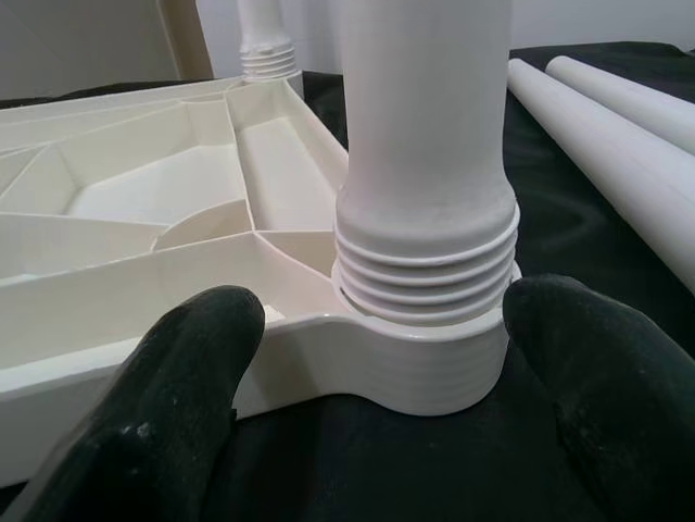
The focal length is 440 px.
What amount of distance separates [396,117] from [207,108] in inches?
10.56

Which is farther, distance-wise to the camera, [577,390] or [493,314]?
[493,314]

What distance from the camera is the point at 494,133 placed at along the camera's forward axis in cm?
9.0

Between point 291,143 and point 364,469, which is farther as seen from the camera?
point 291,143

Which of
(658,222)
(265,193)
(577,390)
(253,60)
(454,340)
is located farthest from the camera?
(253,60)

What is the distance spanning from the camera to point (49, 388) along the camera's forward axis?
98mm

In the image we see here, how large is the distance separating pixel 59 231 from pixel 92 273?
0.209ft

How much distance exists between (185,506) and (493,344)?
0.078 m

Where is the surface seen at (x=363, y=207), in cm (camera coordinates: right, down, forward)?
(0.4, -1.1, 9.9)

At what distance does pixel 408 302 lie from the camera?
10.2 centimetres

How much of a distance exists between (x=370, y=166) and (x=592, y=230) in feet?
0.487

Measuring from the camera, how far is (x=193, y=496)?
0.207ft

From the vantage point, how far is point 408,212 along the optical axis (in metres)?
0.094

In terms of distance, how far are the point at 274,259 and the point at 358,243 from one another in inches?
1.81

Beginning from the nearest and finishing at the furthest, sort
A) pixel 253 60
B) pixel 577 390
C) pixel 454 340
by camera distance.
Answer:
pixel 577 390, pixel 454 340, pixel 253 60

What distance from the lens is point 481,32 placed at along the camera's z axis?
7.7 cm

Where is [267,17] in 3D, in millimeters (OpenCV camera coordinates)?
(-61, -184, 341)

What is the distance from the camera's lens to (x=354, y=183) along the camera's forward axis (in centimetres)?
10.0

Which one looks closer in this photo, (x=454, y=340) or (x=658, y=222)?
(x=454, y=340)

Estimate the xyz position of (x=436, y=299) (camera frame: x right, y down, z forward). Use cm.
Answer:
(2.1, 1.0, 10.0)

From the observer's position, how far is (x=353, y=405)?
0.416 feet

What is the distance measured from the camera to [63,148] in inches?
10.72
